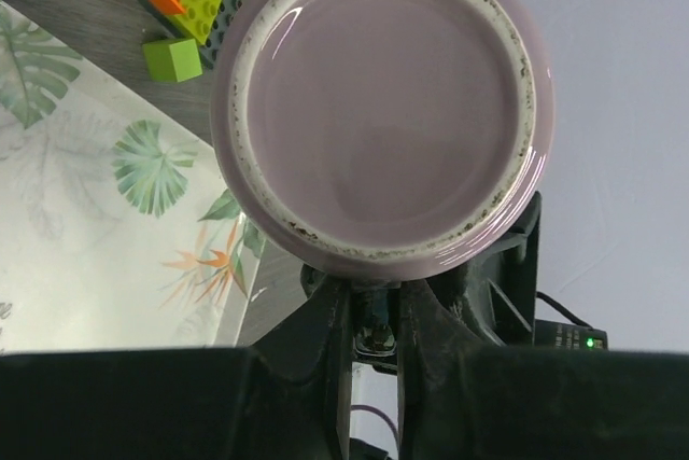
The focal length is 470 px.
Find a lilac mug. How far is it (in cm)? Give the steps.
Location: (384, 99)
Endpoints: (211, 117), (552, 117)
Span in pixels = 552 - 211 = 341 px
True span: about 7.9 cm
Distance from the camera = focal length * true span / span in pixels = 470 * 7.9 / 341 = 10.9 cm
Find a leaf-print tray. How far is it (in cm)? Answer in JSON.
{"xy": [93, 242], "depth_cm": 28.6}
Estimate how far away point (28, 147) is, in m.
0.242
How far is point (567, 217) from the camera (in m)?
0.657
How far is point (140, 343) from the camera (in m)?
0.335
